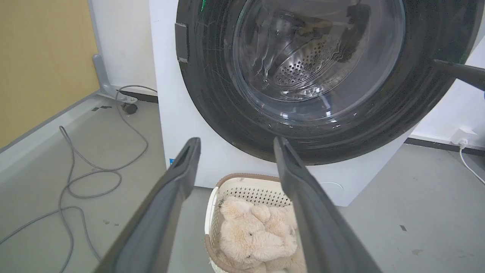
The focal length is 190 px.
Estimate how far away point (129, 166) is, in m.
0.682
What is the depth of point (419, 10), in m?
0.281
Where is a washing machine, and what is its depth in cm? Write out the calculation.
Pixel: (308, 71)
Endpoints: (158, 103), (436, 103)
Size in the image = 436 - 158 = 278 px
True size ≈ 57.2 cm
Distance = focal length × true size / size in the image = 190 × 57.2 / 278 = 39.1 cm
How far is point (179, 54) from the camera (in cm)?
33.2
